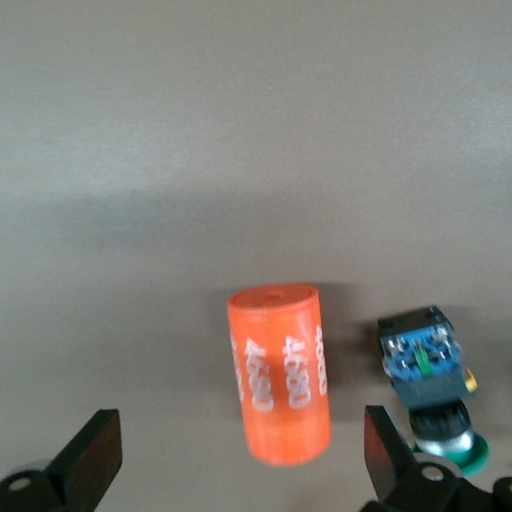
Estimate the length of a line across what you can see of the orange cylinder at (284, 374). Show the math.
Physical size ≈ 4.4 cm
Opposite edges: (237, 379), (325, 370)
Apparent size = √((325 - 237)² + (379 - 370)²) = 88 px
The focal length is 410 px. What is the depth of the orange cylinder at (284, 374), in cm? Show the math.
Depth = focal length × physical size / apparent size = 410 × 4.4 / 88 = 20.5 cm
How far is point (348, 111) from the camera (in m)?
0.205
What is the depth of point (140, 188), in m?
0.231
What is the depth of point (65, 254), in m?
0.247
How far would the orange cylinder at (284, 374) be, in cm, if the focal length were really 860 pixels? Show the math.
Depth = focal length × physical size / apparent size = 860 × 4.4 / 88 = 43.0 cm
